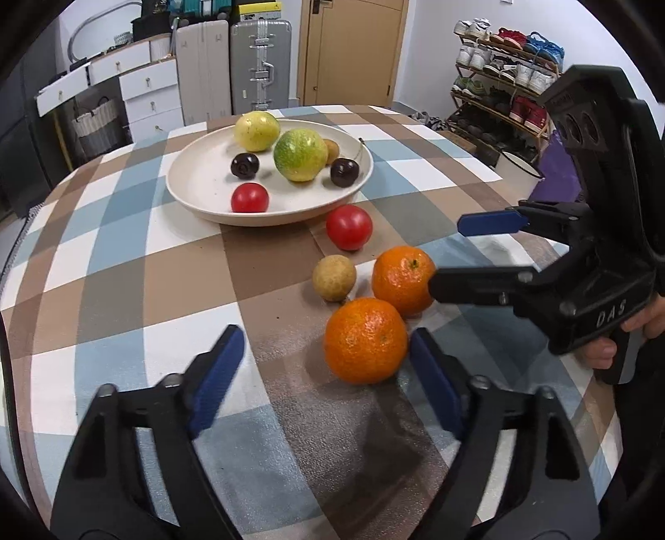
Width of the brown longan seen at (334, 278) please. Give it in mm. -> Approx. 24 millimeters.
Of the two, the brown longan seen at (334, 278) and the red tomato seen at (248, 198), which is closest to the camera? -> The brown longan.
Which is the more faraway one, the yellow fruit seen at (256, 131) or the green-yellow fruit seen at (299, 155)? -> The yellow fruit.
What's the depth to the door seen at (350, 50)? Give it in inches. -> Approx. 60.9 inches.
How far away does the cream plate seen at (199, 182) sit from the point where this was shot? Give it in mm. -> Approx. 221 millimeters.
